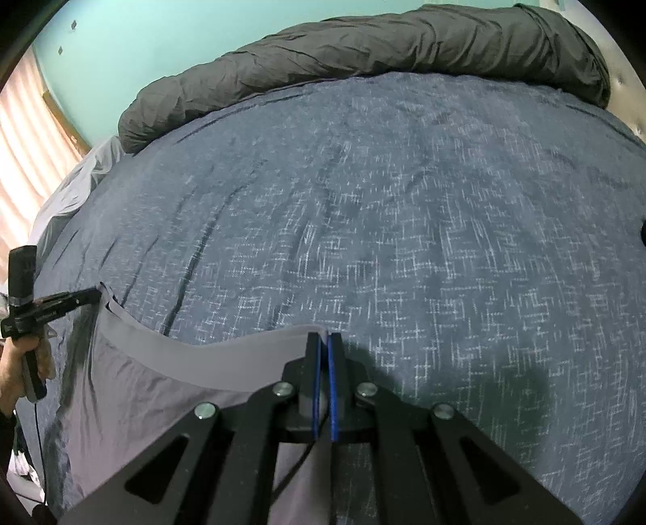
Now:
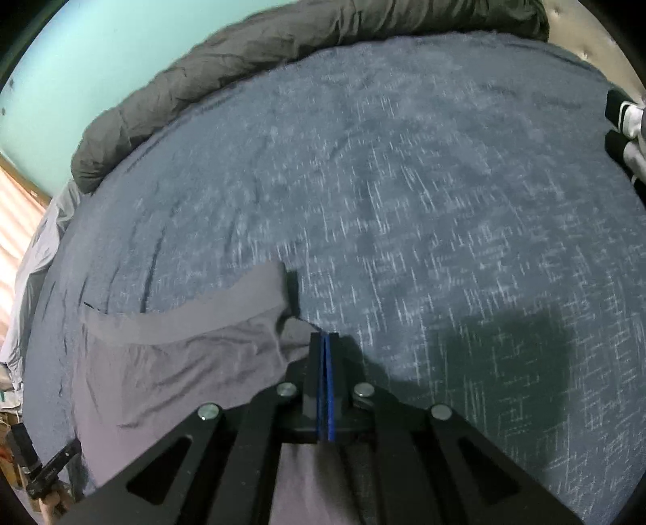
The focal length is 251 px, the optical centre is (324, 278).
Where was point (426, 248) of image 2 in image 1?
[484, 302]
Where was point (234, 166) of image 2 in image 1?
[303, 171]
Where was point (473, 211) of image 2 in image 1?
[526, 277]
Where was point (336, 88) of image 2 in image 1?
[411, 118]
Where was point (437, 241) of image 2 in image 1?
[494, 298]
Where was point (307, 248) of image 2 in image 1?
[377, 276]
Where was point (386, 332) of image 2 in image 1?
[439, 371]
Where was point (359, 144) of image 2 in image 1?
[435, 185]
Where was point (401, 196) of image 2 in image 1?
[469, 248]
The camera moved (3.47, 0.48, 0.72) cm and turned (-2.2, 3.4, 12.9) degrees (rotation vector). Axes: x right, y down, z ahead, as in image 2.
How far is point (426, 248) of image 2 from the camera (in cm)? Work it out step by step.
Same point in image 1: (484, 302)
Lens distortion: too large to triangulate
Estimated depth ~ 13.0 cm
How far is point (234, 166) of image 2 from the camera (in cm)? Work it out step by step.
Same point in image 1: (303, 171)
Lens distortion: too large to triangulate
Estimated depth ~ 24.7 cm
